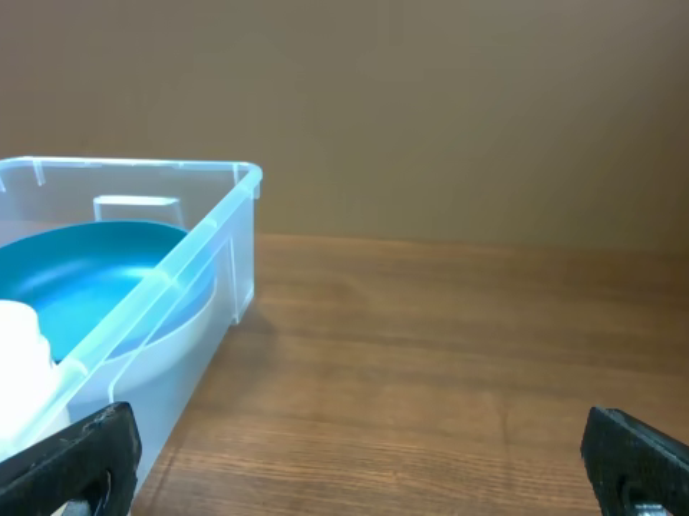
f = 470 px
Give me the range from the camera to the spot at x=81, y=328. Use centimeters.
40.5 centimeters.
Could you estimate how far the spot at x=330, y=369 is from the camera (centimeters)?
39.5 centimeters.
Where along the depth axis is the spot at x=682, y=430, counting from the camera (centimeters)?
32.5 centimeters.
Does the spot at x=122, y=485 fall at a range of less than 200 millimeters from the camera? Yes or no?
Yes.
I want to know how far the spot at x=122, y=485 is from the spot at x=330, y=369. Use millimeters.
308 millimeters.
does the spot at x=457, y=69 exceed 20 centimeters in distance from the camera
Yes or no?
Yes.
